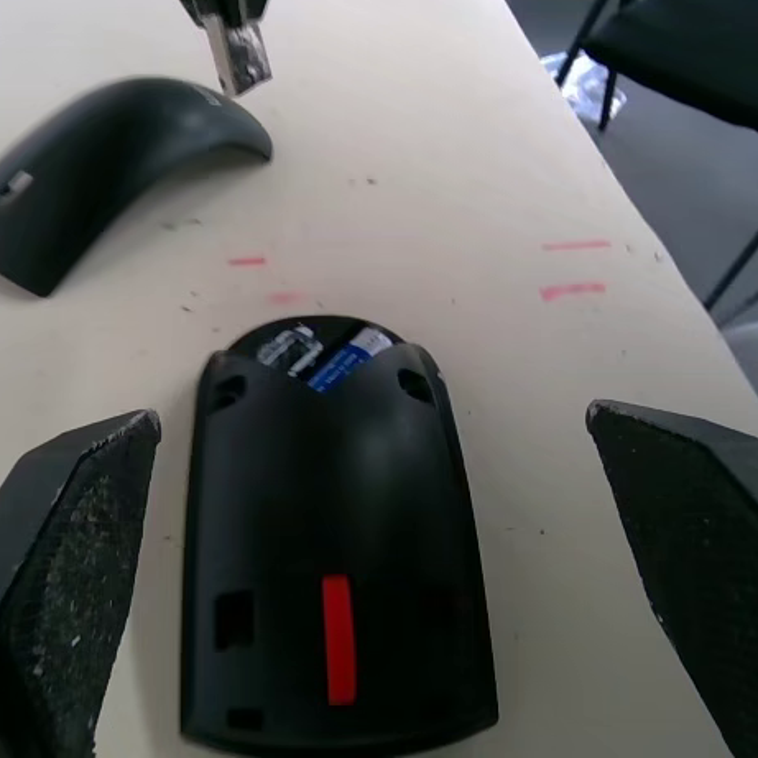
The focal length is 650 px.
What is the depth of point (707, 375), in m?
0.181
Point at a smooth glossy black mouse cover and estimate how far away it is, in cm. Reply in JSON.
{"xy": [337, 622], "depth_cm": 11.5}
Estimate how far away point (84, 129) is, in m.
0.203
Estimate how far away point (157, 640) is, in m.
0.133
